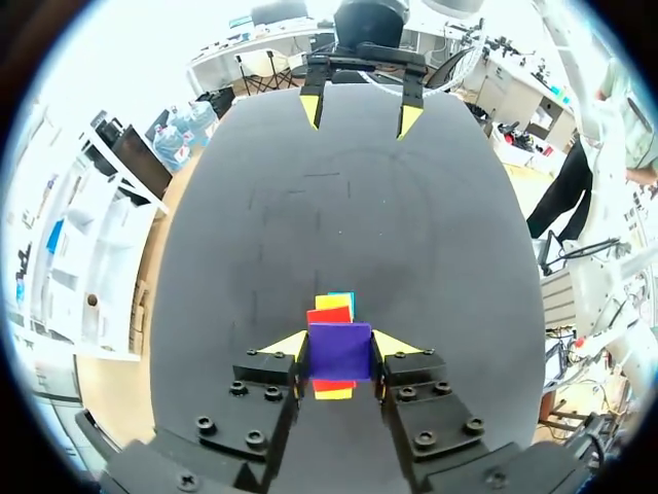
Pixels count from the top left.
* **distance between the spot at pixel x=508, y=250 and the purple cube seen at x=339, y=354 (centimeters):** 34.0
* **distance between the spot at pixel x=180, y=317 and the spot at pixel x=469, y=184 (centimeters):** 54.5
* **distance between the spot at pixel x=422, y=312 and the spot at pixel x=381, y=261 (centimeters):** 8.6
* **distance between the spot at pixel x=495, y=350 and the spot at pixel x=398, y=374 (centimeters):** 27.6
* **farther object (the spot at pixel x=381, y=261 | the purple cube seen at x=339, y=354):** spot at pixel x=381, y=261
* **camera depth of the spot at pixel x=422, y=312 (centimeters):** 25.8
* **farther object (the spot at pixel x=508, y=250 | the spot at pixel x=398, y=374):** spot at pixel x=508, y=250
